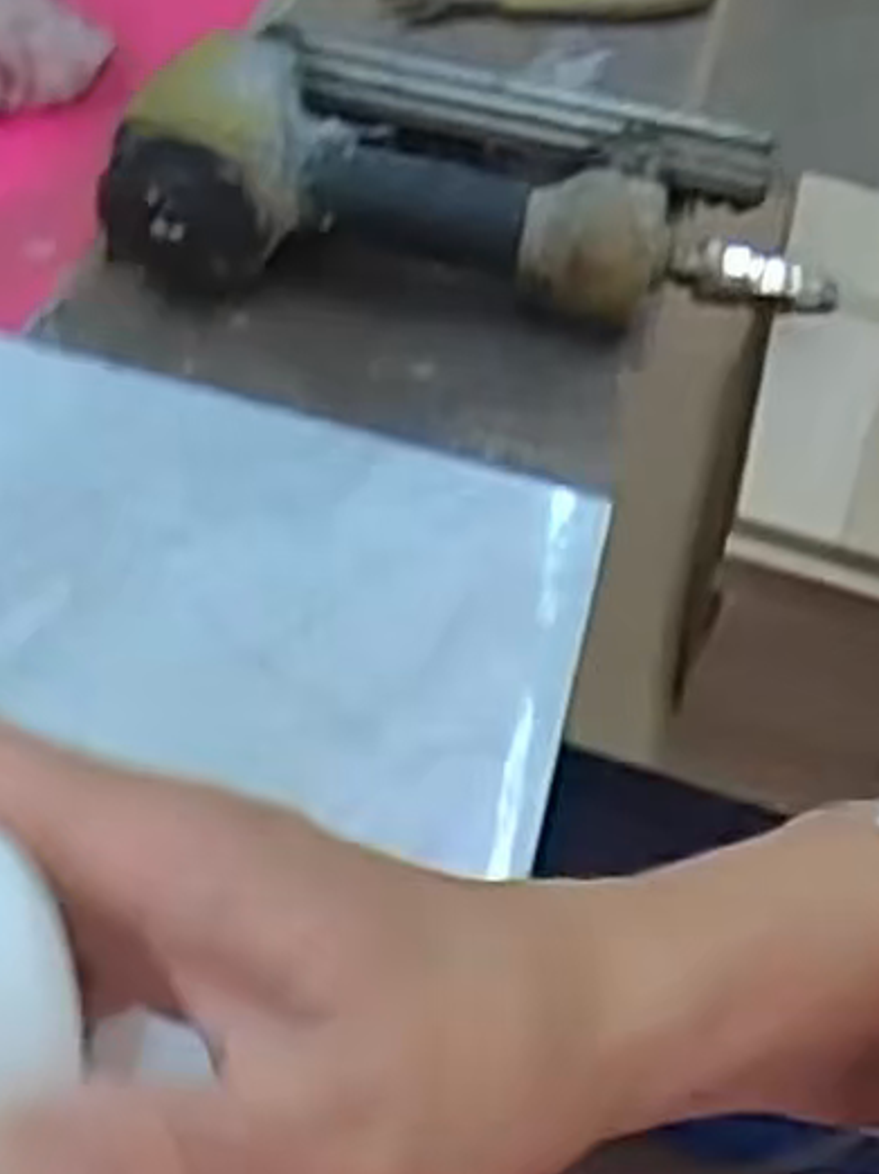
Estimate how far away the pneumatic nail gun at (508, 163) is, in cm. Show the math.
Endpoints: (101, 241), (833, 287)
Physical span: about 27.6 cm
Apparent span = sqrt((833 - 101)^2 + (287 - 241)^2) = 733 px
Focal length: about 1570 px
Depth = focal length * physical span / apparent span = 1570 * 27.6 / 733 = 59.1 cm
